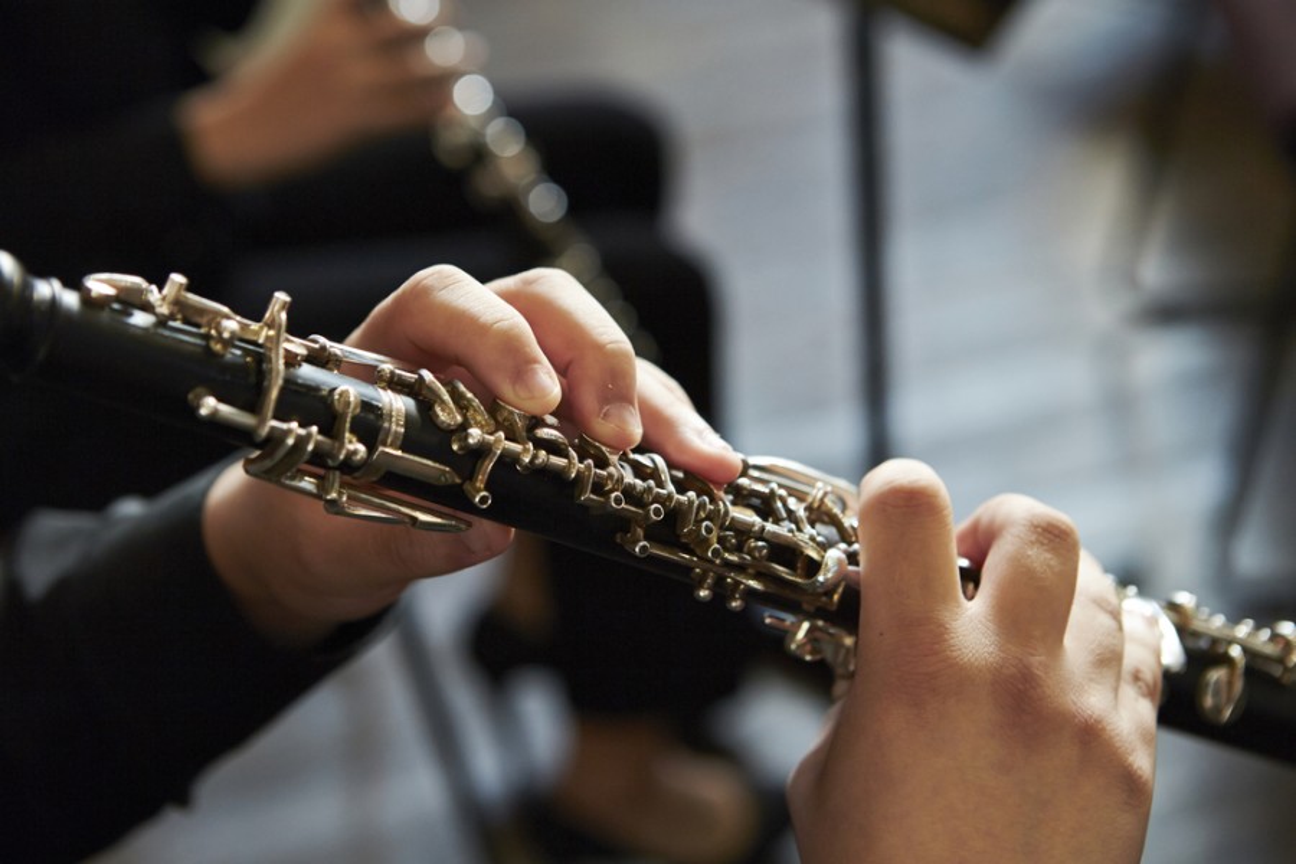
[INFO] the second woodwind instrument at pixel (519, 182) / point (507, 365) distance (cm): 42.2
[INFO] point (97, 52) vs point (534, 630) closest: point (97, 52)
[INFO] the second woodwind instrument at pixel (519, 182) camera depth (cm): 95.4
[INFO] 3D dist point (386, 553) to point (97, 52) (cm): 39.7
[INFO] point (507, 365) camera distance (cm): 54.5
[INFO] point (386, 553) z-depth (cm): 58.6
